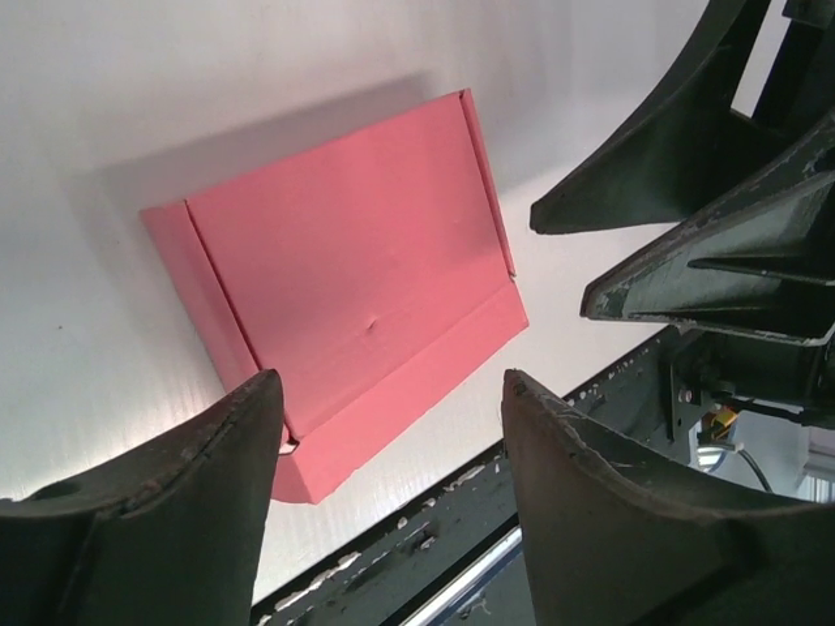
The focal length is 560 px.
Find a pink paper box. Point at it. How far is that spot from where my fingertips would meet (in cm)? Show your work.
Where the fingertips would meet: pixel (390, 382), depth ~ 14.9 cm
Pink paper box: pixel (338, 261), depth ~ 18.2 cm
Forward = object depth - fingertip depth = 18.2 - 14.9 = 3.3 cm
Right of the fingertips ~ -1.7 cm
Down from the fingertips ~ -3.5 cm
Straight-line distance = sqrt(forward**2 + right**2 + down**2) = sqrt(3.3**2 + (-1.7)**2 + (-3.5)**2) = 5.1 cm
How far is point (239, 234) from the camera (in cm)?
16.0
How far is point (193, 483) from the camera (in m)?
0.083
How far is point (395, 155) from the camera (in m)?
0.195
